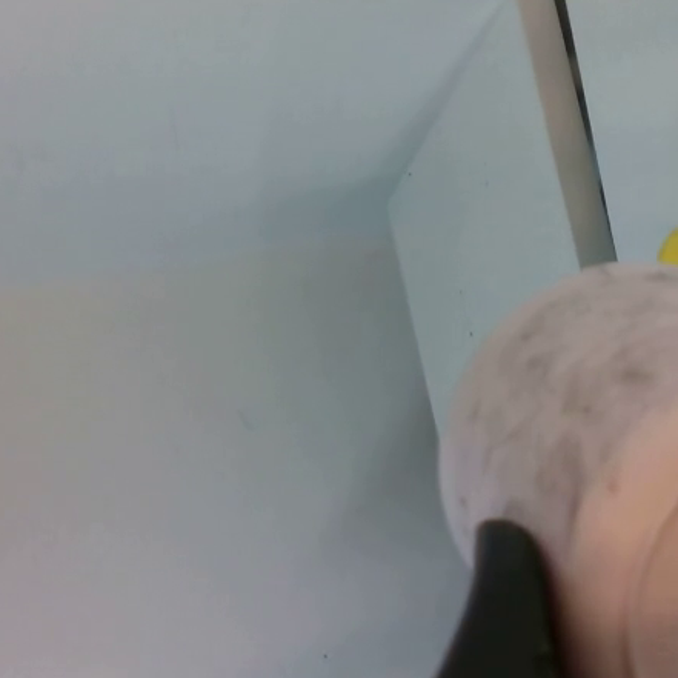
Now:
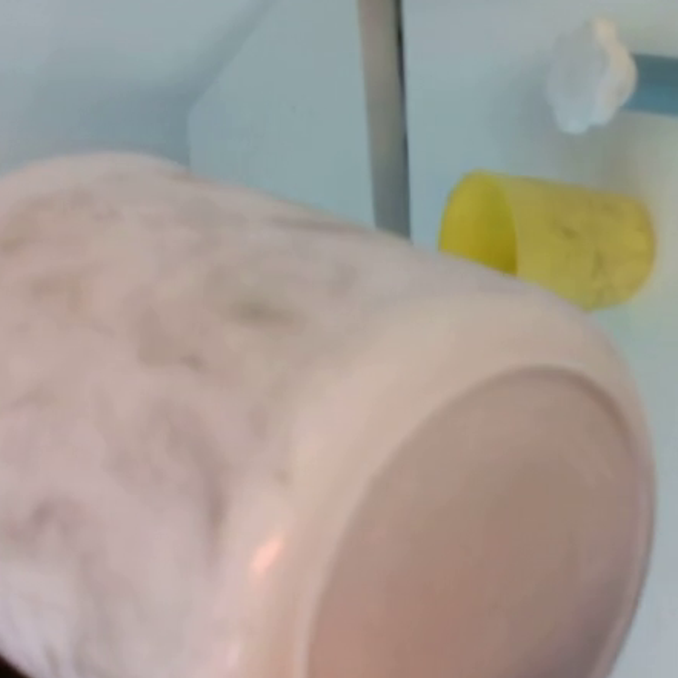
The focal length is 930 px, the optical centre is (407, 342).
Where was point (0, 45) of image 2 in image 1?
[223, 181]
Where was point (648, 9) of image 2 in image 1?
out of view
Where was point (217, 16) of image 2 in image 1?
[405, 114]
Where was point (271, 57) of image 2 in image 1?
[460, 142]
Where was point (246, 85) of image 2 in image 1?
[440, 171]
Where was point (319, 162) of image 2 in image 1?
[520, 232]
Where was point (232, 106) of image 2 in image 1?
[430, 193]
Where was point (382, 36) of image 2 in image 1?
[564, 102]
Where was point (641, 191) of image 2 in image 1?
out of view
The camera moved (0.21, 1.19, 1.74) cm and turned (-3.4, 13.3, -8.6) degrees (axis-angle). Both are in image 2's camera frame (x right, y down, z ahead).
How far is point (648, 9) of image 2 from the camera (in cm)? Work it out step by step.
Match in image 1: out of view, so can't triangulate
Depth ≈ 43.5 cm
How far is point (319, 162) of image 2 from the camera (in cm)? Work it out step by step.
Match in image 1: (520, 232)
Lens distortion: small
With the camera's turn undone = (520, 232) rotated by (3.4, -13.3, 8.6) degrees = (323, 178)
Shift in y = 178 − 162 = 16 px
Pixels from centre = 178 − 342 = -164 px
Depth = (focal length × move down − pixels from centre × move ahead) / shift = (930 × 1.19 − (-164) × 1.74) / 16 = (1106.7 − (-285.36)) / 16 = 1392.06 / 16 = 87.0 cm
